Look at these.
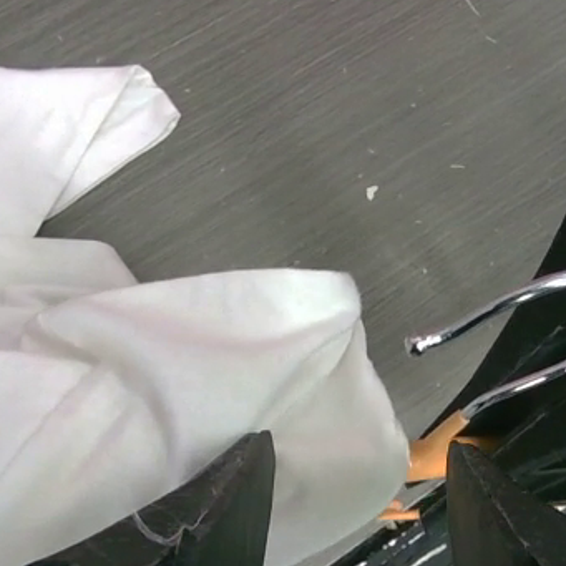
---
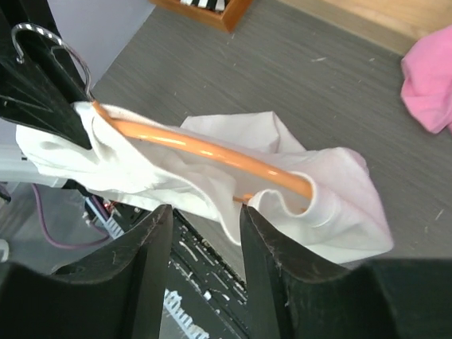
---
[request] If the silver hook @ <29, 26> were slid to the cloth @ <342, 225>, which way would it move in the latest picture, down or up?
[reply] Down
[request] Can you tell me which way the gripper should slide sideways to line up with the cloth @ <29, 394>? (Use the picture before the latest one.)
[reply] Left
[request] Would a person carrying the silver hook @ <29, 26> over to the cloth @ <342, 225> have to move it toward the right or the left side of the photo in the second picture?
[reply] Right
